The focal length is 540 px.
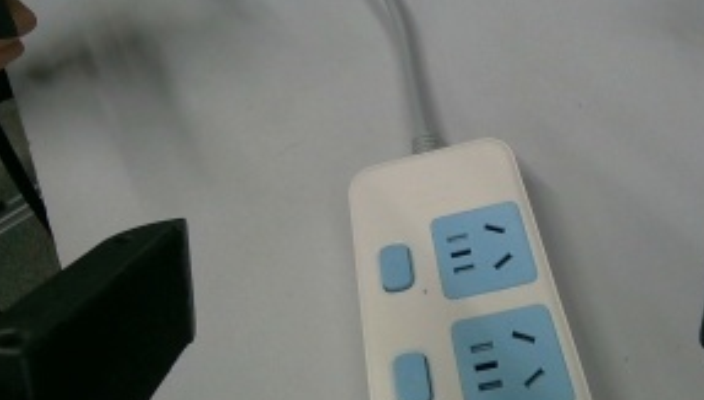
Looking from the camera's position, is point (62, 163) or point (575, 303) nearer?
point (575, 303)

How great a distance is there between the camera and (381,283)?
0.659 ft

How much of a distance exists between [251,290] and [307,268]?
0.028 m

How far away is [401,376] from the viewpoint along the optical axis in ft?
0.590

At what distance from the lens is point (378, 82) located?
293 mm

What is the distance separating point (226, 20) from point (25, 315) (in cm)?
32.7

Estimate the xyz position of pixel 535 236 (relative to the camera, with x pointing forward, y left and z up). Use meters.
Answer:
(0.191, -0.068, -0.013)

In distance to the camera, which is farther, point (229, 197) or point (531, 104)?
point (229, 197)

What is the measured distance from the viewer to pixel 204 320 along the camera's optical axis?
250 mm

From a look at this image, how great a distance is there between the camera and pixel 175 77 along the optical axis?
0.347 m

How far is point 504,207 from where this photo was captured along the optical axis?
0.200m

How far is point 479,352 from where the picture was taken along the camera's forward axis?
0.176 metres

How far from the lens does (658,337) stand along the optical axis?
0.188 meters

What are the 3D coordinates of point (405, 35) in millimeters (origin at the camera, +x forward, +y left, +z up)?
(300, -31, 93)

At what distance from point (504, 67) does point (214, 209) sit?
0.167 meters

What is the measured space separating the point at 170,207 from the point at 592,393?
22.0 centimetres

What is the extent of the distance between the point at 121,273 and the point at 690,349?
192 mm

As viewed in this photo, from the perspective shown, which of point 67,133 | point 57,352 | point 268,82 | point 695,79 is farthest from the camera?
point 67,133

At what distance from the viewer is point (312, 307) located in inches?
9.30

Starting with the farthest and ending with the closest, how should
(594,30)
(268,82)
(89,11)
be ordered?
(89,11), (268,82), (594,30)

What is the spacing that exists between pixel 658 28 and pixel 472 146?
128 mm

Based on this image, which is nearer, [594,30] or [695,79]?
[695,79]

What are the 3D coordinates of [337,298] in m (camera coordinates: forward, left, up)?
(0.235, 0.006, -0.043)
